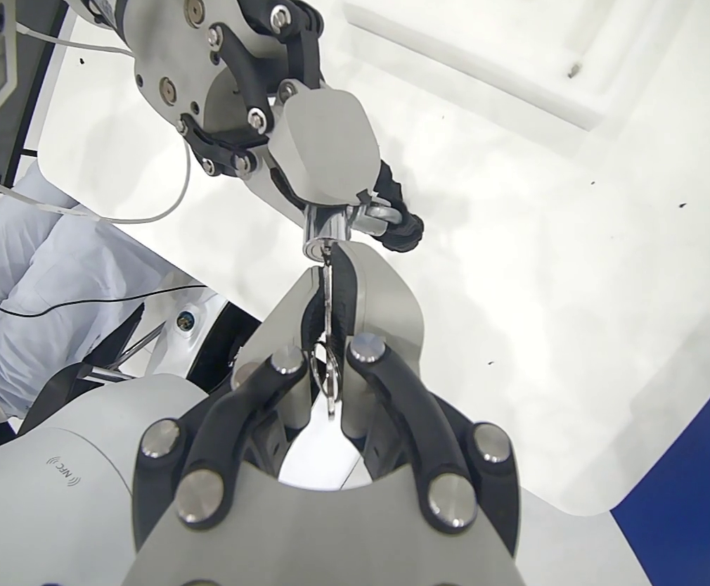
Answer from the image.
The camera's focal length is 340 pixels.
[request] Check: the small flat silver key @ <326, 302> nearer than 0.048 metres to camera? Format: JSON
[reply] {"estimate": false}
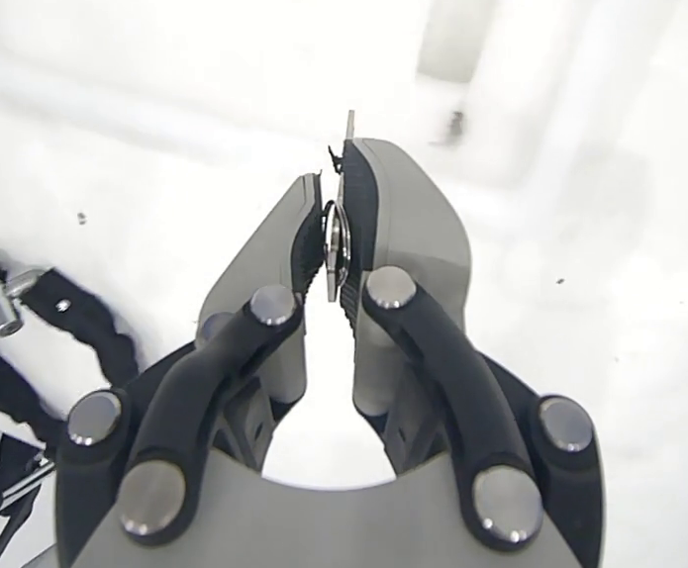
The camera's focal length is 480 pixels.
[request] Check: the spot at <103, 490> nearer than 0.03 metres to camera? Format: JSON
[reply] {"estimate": false}
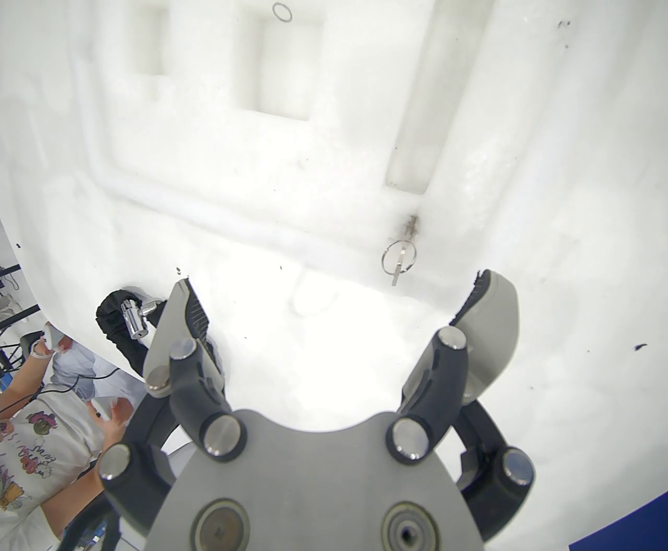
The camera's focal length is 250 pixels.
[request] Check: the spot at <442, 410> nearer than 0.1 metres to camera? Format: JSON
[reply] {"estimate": true}
